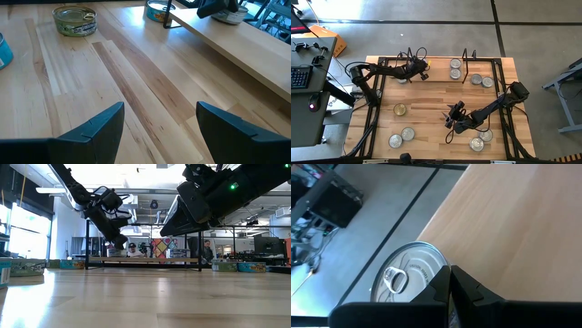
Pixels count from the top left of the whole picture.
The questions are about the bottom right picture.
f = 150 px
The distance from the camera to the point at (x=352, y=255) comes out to 183.5 centimetres.
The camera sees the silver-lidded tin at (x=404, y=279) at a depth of 13.3 centimetres.
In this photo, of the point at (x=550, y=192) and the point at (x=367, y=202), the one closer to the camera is the point at (x=550, y=192).
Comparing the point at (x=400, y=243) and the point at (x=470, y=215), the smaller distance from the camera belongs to the point at (x=470, y=215).
